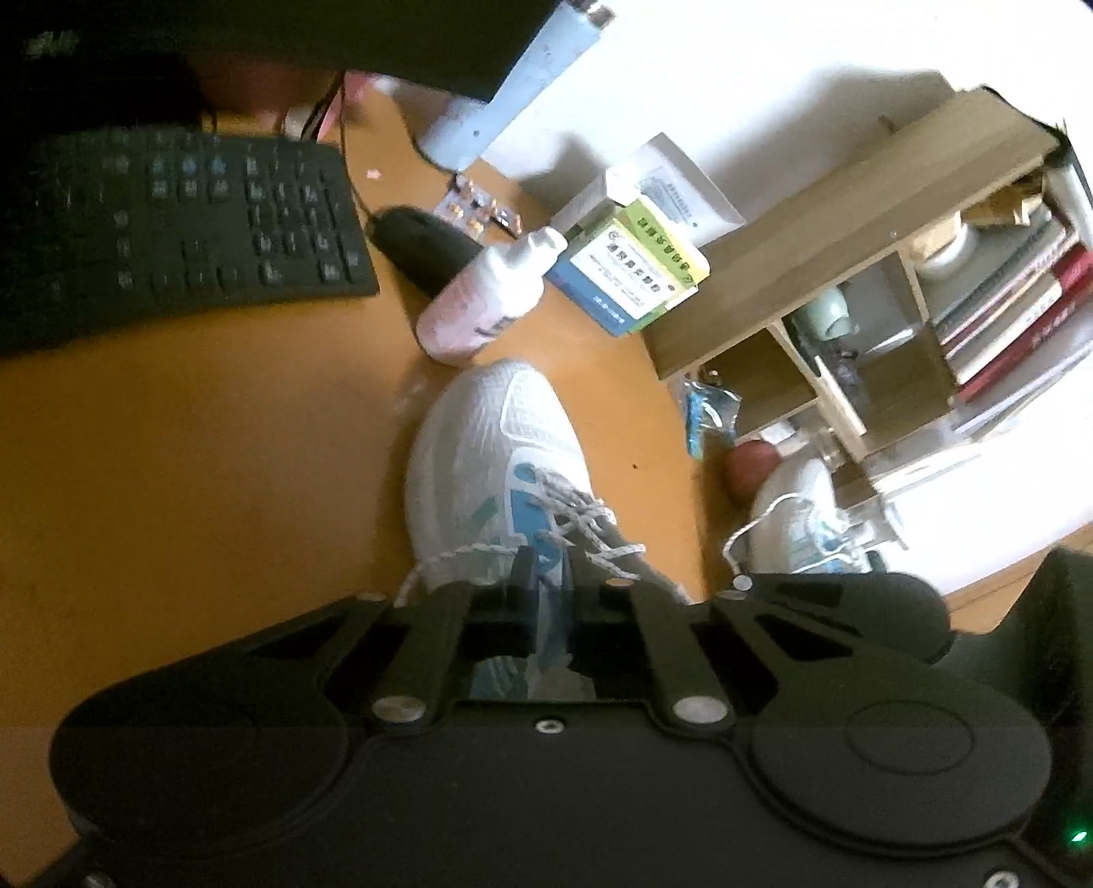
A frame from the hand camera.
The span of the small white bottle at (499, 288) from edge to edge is 42 millimeters.
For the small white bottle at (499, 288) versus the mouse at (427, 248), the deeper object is the mouse.
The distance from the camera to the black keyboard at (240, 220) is 222 millimeters.
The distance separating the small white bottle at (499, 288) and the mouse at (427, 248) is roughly 89 millimeters.
